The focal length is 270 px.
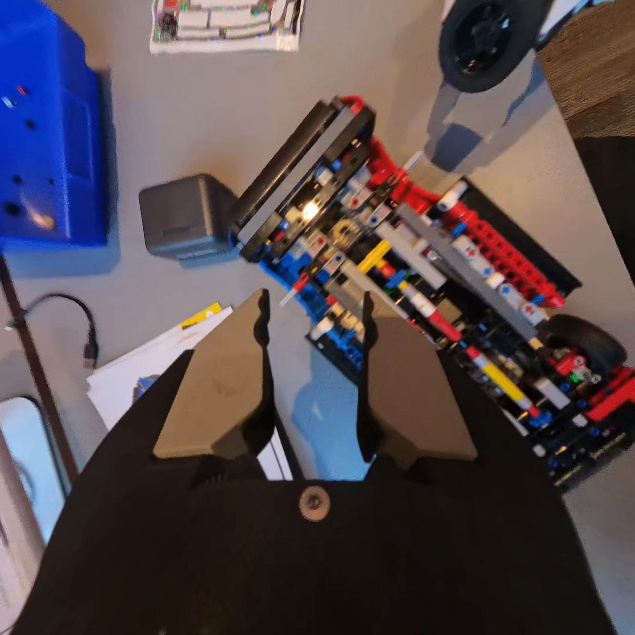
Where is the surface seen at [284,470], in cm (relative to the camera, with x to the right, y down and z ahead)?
(-3.0, 14.0, 24.4)

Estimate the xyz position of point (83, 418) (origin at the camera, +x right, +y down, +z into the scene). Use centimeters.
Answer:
(-27.9, 12.1, 31.7)

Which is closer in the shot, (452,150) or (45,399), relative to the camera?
(452,150)

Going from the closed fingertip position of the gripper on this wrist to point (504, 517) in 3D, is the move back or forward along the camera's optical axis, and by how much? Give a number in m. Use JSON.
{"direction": "back", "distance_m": 0.101}

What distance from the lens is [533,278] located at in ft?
0.525

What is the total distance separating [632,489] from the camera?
20.6 centimetres

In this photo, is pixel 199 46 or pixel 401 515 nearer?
pixel 401 515

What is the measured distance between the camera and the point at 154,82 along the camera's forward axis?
0.902 feet

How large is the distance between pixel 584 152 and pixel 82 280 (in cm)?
58.7

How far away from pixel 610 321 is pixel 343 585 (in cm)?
27.7

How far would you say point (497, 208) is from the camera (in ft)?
0.515

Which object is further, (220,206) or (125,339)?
(125,339)

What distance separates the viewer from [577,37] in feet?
2.435

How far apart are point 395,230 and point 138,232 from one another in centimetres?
27.5

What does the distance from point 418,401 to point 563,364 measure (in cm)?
15.9

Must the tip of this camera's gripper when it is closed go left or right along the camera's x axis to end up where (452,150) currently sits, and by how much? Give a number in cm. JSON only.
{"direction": "right", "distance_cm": 11.2}

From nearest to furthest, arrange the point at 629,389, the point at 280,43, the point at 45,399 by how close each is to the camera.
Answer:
the point at 629,389 → the point at 280,43 → the point at 45,399

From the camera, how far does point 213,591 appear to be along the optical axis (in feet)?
0.132

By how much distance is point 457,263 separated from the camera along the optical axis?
16.2cm

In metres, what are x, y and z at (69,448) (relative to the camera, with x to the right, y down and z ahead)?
(-0.301, 0.159, 0.324)

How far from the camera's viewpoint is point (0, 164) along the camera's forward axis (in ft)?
1.051

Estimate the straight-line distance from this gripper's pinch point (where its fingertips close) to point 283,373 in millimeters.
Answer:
135

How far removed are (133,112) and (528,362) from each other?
1.400 ft

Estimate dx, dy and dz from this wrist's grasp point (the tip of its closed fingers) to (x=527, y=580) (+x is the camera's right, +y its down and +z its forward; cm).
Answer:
(3.3, 5.6, -11.1)

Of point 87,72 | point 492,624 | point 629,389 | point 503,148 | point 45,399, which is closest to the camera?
point 492,624

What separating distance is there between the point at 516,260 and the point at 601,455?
0.139 metres

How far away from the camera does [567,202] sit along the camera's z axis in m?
0.206
